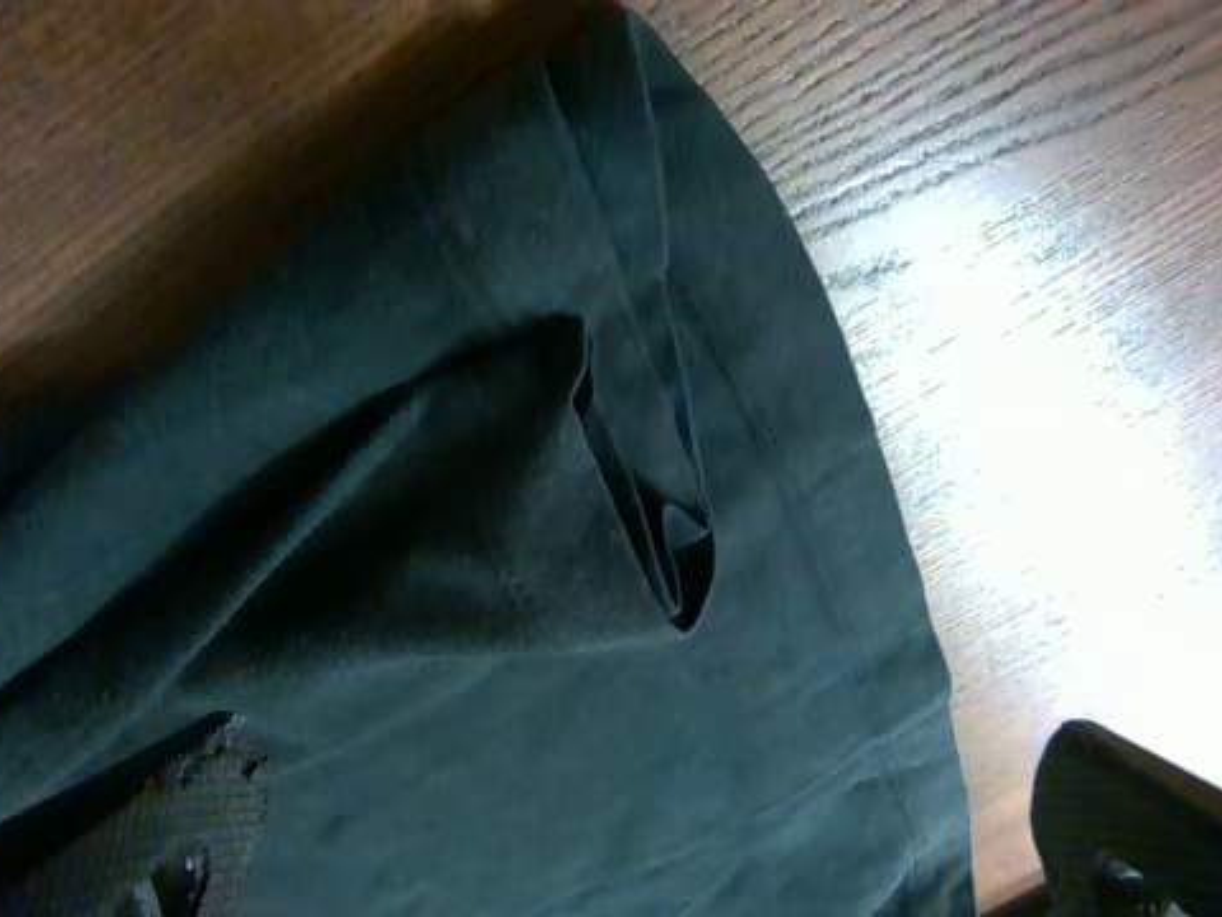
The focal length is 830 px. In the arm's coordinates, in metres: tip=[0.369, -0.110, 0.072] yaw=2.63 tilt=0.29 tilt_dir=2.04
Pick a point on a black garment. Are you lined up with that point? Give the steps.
Black garment: pixel (477, 531)
Going straight down, the gripper lands at: (552, 430)
Offset right in the image ≈ -0.016 m
Offset up in the image ≈ -0.020 m
Image right, in the arm's axes = (cos(yaw), sin(yaw)) = (cos(2.63), sin(2.63)) = (-0.872, 0.490)
Image up, in the arm's axes = (-sin(yaw), cos(yaw)) = (-0.490, -0.872)
Move = offset right · image right + offset up · image up = -0.016 · (-0.872, 0.490) + (-0.020) · (-0.490, -0.872) = (0.024, 0.010) m
Target = tip + move = (0.369, -0.110) + (0.024, 0.010) = (0.393, -0.100) m
Length of the move = √(0.024² + 0.010²) = 0.026 m
Lined up (within 0.02 m)? 0.026 ≥ 0.02, so no
